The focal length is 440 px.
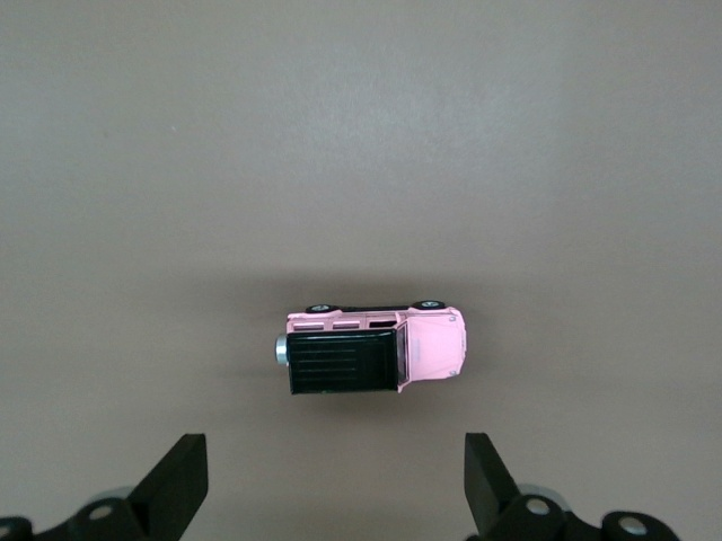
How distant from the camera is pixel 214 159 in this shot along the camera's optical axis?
308 millimetres

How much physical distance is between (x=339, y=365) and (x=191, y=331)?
12.4cm

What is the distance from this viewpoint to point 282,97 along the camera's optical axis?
300 millimetres

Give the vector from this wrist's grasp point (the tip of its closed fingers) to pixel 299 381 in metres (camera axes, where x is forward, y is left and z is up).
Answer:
(0.123, 0.032, -0.008)

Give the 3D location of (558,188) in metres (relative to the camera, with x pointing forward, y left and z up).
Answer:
(0.308, -0.138, 0.061)

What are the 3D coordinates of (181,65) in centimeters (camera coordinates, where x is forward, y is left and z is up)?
(29.7, 12.6, 14.4)

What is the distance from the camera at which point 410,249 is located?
0.318m

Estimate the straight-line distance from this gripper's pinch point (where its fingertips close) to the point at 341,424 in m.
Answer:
0.187

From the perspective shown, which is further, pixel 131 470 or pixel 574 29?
pixel 131 470

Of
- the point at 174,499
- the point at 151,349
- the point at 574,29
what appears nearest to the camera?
the point at 174,499

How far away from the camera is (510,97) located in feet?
0.978

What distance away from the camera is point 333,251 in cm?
31.9

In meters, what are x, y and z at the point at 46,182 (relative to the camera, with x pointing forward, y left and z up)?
(0.312, 0.229, 0.067)

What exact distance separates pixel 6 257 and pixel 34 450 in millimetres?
157

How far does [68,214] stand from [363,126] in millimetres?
224

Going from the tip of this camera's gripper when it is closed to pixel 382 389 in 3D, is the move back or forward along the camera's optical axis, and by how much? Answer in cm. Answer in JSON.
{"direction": "forward", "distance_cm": 12.6}

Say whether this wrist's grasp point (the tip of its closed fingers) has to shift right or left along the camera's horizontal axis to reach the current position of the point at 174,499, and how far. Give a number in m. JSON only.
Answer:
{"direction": "left", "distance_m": 0.045}

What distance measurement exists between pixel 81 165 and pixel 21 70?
7.2 centimetres

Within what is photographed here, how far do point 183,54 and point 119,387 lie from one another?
0.252 meters

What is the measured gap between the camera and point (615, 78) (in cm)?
29.5

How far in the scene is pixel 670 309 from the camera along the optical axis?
322mm

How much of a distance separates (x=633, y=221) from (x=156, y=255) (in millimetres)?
348

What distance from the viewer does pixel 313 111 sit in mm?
302

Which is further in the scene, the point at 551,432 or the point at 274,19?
the point at 551,432

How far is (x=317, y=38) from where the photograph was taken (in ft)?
0.962

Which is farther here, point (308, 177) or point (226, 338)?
point (226, 338)

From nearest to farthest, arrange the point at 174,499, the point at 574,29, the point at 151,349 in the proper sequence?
the point at 174,499, the point at 574,29, the point at 151,349
